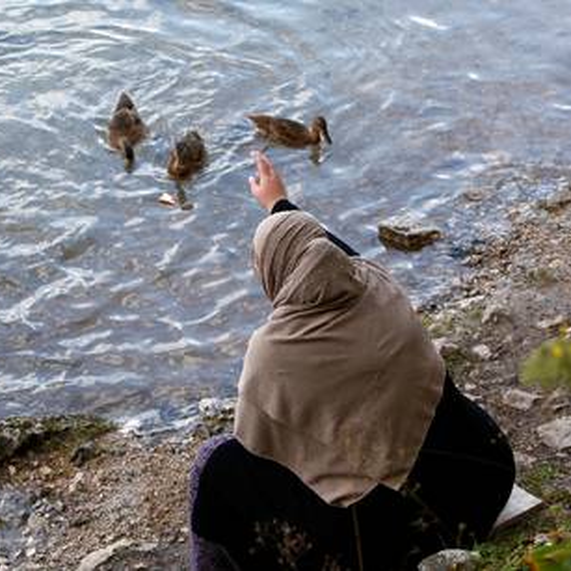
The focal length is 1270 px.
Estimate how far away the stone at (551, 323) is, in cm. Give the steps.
Opposite edges: (535, 326), (567, 318)
Actual size ≈ 19.7 cm
Apparent size = √((567 − 535)² + (326 − 318)²) = 33 px
Depth = focal length × actual size ÷ apparent size = 1270 × 19.7 ÷ 33 = 758.2 cm
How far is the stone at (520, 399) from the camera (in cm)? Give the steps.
Opposite edges: (502, 395), (534, 403)
Actual size ≈ 18.2 cm
Apparent size = √((534 − 502)² + (403 − 395)²) = 33 px
Depth = focal length × actual size ÷ apparent size = 1270 × 18.2 ÷ 33 = 700.4 cm
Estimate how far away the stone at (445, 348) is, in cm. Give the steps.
Opposite edges: (439, 337), (456, 358)
Actual size ≈ 15.8 cm
Apparent size = √((456 − 439)² + (358 − 337)²) = 27 px
Depth = focal length × actual size ÷ apparent size = 1270 × 15.8 ÷ 27 = 743.2 cm
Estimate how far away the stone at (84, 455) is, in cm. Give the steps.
Opposite edges: (69, 462), (96, 445)
Actual size ≈ 18.3 cm
Apparent size = √((96 − 69)² + (462 − 445)²) = 32 px
Depth = focal length × actual size ÷ apparent size = 1270 × 18.3 ÷ 32 = 726.3 cm
